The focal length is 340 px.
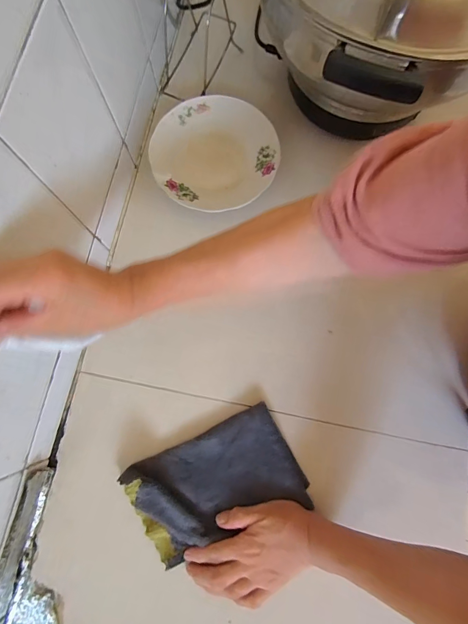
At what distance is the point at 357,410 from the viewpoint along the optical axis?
487 mm

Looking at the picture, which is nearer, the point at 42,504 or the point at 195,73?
the point at 42,504

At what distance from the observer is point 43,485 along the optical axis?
45.3 centimetres

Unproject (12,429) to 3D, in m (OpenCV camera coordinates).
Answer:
(-0.250, 0.132, 0.378)

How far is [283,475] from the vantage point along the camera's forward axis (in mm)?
438

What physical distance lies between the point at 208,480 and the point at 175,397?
0.117 meters

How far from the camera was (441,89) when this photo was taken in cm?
40.4

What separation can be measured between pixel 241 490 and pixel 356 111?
0.546m

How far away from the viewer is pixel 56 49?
34.1 cm

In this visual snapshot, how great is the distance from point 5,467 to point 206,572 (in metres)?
0.264

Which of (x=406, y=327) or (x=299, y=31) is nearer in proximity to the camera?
(x=299, y=31)

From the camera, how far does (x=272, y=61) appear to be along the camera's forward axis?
0.601 m

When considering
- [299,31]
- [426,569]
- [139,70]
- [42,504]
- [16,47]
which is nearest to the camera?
[16,47]

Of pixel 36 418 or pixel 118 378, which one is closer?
pixel 36 418

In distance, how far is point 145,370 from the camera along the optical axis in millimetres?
497

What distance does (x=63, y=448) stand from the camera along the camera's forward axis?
1.536 ft

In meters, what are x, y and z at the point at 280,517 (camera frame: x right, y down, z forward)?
(0.056, 0.250, 0.408)

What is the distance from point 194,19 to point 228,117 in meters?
0.193

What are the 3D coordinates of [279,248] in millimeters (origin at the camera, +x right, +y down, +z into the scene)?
(43, -61, 319)

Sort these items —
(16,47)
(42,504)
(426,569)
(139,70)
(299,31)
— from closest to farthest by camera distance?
(16,47), (426,569), (299,31), (42,504), (139,70)

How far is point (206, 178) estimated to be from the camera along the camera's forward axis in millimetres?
539

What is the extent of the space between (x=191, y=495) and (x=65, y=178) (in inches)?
16.23

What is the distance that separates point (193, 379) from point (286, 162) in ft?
1.437
